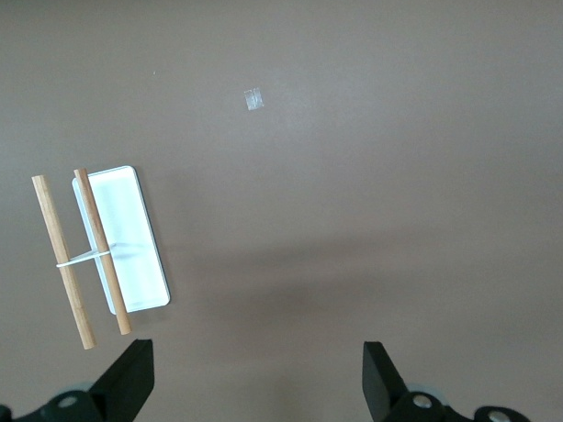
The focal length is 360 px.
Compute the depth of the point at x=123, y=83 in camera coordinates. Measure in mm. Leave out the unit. 563
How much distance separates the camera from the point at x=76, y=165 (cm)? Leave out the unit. 58.3
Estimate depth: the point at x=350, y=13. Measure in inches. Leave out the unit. 21.0
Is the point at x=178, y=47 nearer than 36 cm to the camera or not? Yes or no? no
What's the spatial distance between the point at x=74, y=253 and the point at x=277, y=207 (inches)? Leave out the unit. 14.0
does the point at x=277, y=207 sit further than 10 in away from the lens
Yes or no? yes
